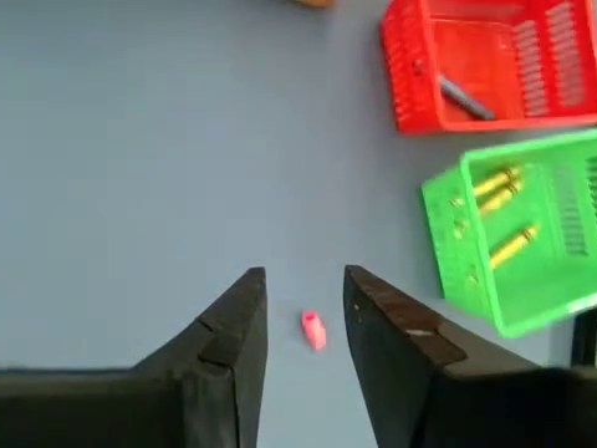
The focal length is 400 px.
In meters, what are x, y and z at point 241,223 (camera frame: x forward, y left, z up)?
(0.249, 0.035, 0.000)

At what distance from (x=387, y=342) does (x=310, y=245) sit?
189 millimetres

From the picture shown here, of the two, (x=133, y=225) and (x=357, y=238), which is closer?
(x=133, y=225)

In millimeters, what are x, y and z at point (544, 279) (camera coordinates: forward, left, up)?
(319, -185, -42)

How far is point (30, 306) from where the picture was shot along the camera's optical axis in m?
0.199

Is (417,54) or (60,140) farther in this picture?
(417,54)

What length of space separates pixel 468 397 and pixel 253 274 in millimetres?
58

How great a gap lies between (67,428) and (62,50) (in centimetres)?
24.1

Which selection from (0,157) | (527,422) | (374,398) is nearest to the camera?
(527,422)

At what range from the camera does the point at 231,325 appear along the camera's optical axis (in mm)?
72

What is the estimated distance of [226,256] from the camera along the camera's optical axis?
0.798ft

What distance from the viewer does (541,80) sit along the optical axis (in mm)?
333

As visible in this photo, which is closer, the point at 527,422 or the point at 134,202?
the point at 527,422

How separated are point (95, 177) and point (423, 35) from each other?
0.209 metres

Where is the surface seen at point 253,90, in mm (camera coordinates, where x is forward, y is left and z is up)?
(258, 29, 86)

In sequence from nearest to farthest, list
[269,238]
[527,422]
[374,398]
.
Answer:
1. [527,422]
2. [374,398]
3. [269,238]

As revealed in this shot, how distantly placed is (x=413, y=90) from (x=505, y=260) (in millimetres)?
155

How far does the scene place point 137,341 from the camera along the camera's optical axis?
21.9 cm

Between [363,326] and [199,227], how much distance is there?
0.550ft

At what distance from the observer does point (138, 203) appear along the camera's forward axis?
0.739 ft

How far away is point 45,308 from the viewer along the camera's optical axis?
202 millimetres

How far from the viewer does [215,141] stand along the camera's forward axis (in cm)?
24.6

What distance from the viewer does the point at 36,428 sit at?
0.034 meters
